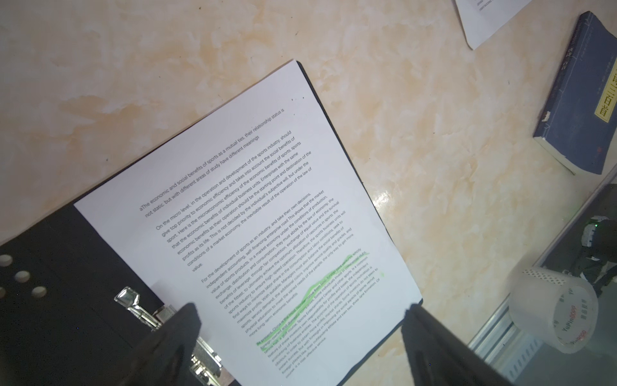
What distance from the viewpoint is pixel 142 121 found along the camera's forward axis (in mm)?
172

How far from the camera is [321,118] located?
0.21m

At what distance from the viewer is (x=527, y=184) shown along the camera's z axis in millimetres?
317

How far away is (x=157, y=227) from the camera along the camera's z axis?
180mm

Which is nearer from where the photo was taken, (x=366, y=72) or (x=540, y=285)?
(x=366, y=72)

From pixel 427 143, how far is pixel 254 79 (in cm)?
20.6

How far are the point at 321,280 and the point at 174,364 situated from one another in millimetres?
170

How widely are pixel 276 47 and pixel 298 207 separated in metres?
0.14

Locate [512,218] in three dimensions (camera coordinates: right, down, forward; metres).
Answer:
(0.311, 0.034, 0.315)

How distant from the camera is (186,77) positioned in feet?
0.58

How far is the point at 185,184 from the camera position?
0.602 ft

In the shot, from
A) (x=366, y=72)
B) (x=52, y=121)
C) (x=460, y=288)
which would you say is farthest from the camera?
(x=460, y=288)

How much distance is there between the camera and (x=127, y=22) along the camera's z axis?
0.535 feet

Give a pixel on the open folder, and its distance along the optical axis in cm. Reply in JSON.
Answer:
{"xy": [67, 317], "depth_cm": 16.8}

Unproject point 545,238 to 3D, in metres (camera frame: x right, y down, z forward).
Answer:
(0.391, 0.067, 0.344)

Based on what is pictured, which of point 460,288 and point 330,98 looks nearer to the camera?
point 330,98

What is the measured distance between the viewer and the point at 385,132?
23.8 cm

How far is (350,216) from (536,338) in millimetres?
363
